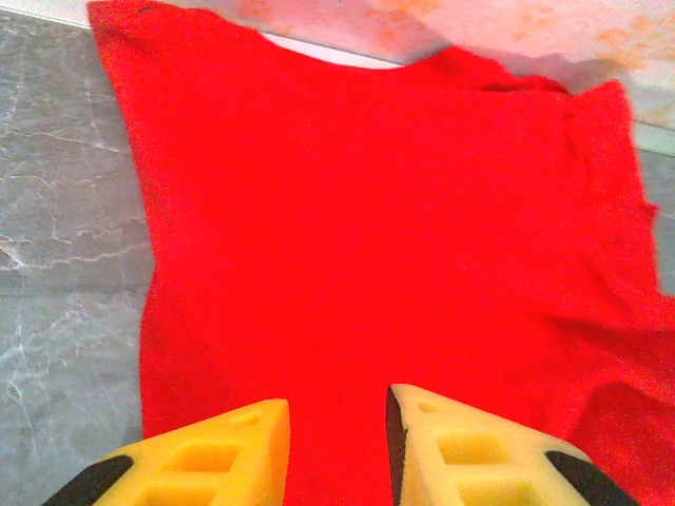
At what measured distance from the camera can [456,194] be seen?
0.687 feet

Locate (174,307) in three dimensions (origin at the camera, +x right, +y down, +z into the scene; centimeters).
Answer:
(-6.0, 2.0, 15.9)

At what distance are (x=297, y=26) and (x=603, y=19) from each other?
161 mm

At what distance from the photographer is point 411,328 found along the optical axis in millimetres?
184

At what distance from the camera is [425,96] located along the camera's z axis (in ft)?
0.728

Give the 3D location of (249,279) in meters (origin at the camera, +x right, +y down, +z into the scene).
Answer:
(-0.034, 0.011, 0.169)

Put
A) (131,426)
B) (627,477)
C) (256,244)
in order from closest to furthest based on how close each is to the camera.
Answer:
(131,426), (256,244), (627,477)

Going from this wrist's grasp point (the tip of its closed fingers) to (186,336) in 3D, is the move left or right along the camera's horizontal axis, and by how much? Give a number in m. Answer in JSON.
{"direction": "left", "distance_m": 0.057}

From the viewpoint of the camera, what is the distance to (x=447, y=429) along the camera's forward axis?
0.233 feet

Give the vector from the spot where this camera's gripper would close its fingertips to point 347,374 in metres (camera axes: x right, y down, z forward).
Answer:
(0.005, 0.015, 0.078)

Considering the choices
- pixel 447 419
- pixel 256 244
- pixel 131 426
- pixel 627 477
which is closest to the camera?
pixel 447 419

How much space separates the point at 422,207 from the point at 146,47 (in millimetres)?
143

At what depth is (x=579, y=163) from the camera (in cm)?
23.8

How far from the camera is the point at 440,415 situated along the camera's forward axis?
76 millimetres

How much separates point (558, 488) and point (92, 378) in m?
0.149

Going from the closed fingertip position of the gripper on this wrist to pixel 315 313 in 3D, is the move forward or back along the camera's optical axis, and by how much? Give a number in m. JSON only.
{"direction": "forward", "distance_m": 0.080}

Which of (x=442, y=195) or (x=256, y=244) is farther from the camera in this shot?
(x=442, y=195)

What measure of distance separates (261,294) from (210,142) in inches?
2.73

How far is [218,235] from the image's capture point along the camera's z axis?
0.556 feet

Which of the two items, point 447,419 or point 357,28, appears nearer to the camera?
point 447,419

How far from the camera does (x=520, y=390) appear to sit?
19.2 cm

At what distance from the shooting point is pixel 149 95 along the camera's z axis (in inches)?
6.85

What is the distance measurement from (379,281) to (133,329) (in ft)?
0.333

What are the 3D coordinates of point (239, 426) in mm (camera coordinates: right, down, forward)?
(-17, 31, 74)

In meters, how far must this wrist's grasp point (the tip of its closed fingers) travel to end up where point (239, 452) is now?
0.032

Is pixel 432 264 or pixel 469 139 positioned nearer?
pixel 432 264

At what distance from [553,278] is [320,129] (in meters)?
0.140
